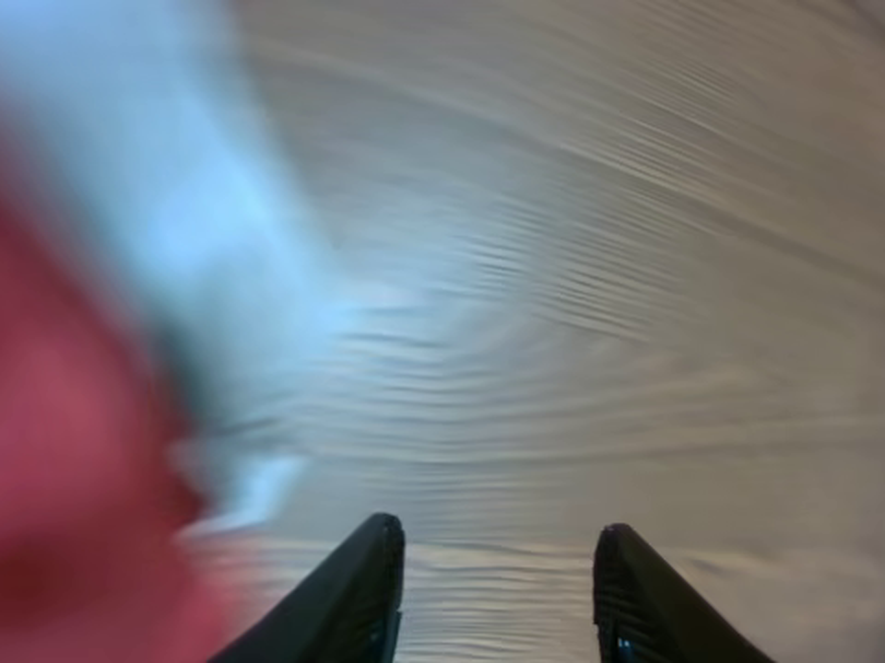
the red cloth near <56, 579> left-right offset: 171 mm to the left
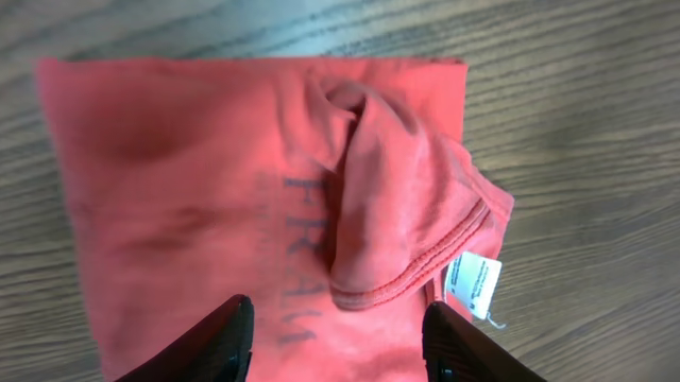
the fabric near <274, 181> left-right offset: 36 mm to the left
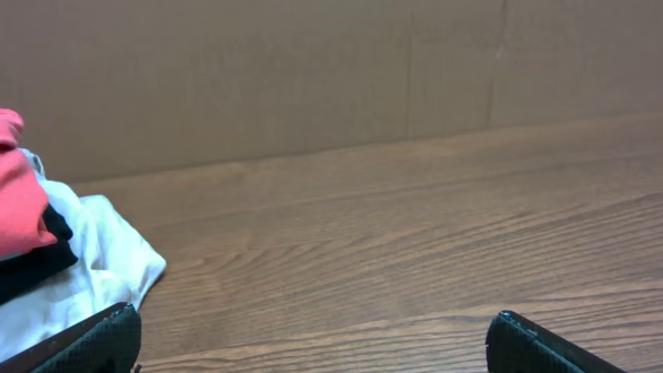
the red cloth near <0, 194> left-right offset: 208 mm to the left
